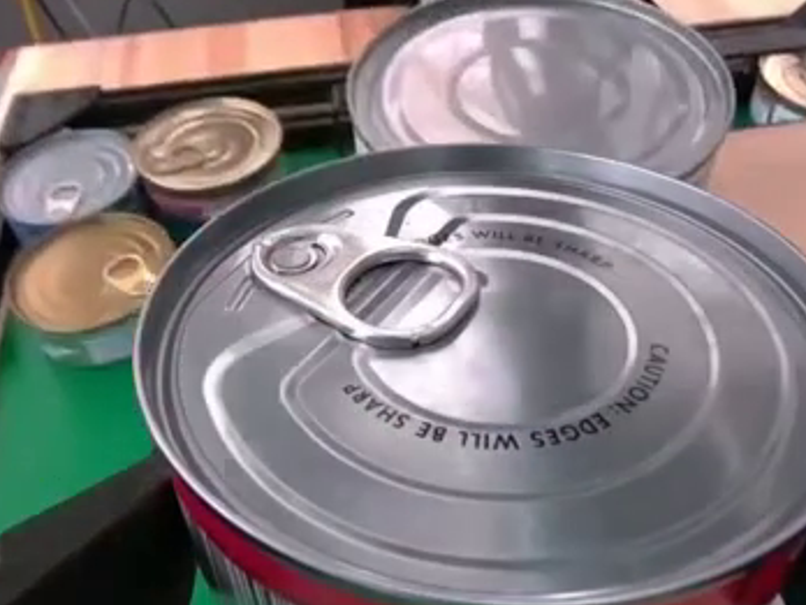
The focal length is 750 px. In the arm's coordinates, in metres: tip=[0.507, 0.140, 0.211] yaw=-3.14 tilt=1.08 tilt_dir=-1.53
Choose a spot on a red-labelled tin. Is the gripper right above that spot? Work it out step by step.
Red-labelled tin: pixel (503, 423)
Going straight down, the gripper lands at: (485, 476)
Gap right in the picture ~ 0.002 m
Gap up in the picture ~ -0.010 m (as if seen from straight overhead; perspective puts the point's pixel above the landing spot)
Picture right, in the arm's axes = (cos(yaw), sin(yaw)) = (cos(-3.14), sin(-3.14)) = (-1.000, -0.002)
Picture up, in the arm's axes = (-sin(yaw), cos(yaw)) = (0.002, -1.000)
Move = gap right * picture right + gap up * picture up = 0.002 * (-1.000, -0.002) + (-0.010) * (0.002, -1.000) = (-0.002, 0.010) m
Target = tip + move = (0.507, 0.140) + (-0.002, 0.010) = (0.505, 0.150) m
Length of the move = sqrt((-0.002)**2 + 0.010**2) = 0.010 m
Lined up (within 0.02 m)? 0.010 < 0.02, so yes
